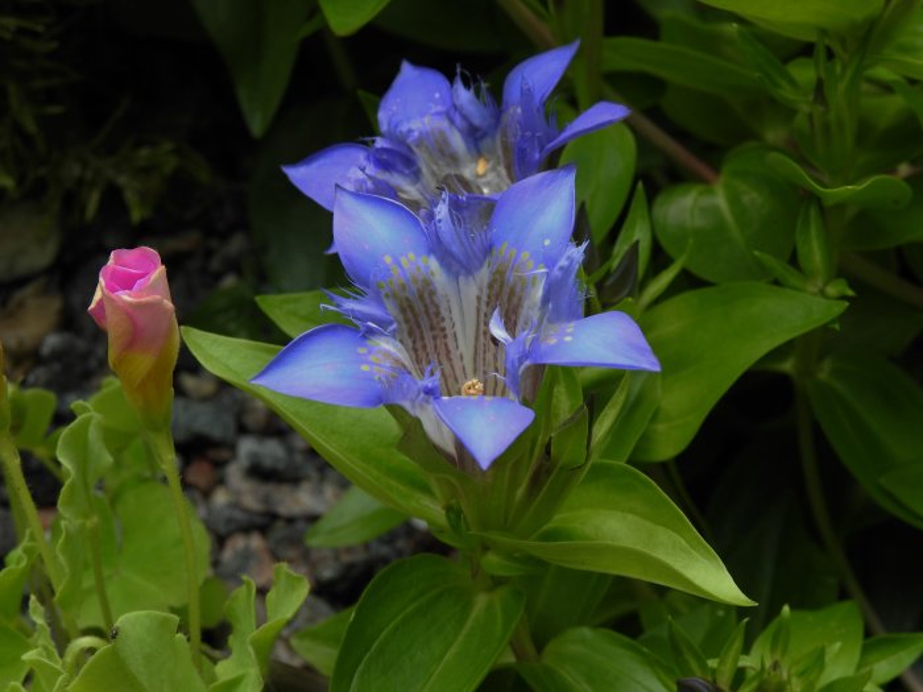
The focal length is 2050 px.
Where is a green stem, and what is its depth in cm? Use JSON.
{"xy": [185, 531], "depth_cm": 31.7}
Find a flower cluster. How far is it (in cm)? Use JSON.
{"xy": [455, 262], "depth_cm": 30.8}
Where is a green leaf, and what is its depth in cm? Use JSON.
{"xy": [626, 535], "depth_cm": 31.6}
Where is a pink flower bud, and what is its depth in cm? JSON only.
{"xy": [139, 330], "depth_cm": 29.5}
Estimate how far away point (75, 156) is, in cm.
47.6
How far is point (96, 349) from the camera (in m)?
0.462
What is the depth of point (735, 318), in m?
0.355
